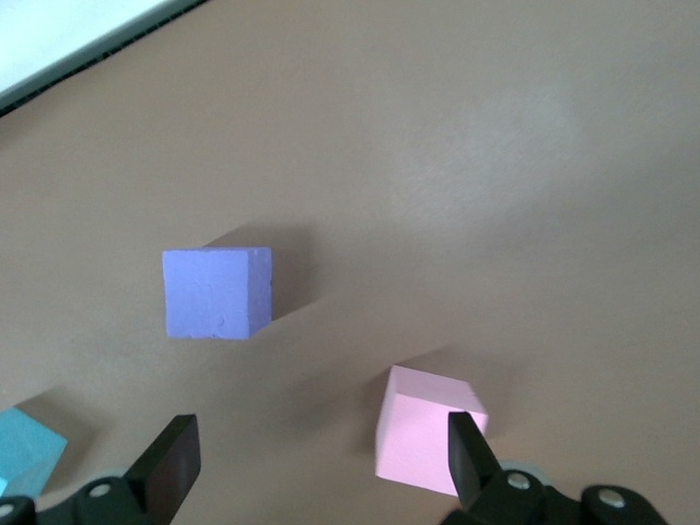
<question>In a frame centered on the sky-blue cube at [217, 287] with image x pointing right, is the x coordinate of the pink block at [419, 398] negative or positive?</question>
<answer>positive</answer>
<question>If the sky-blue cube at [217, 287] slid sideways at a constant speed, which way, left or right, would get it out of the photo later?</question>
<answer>right</answer>
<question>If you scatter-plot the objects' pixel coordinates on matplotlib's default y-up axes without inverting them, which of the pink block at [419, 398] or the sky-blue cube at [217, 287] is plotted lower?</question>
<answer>the sky-blue cube</answer>
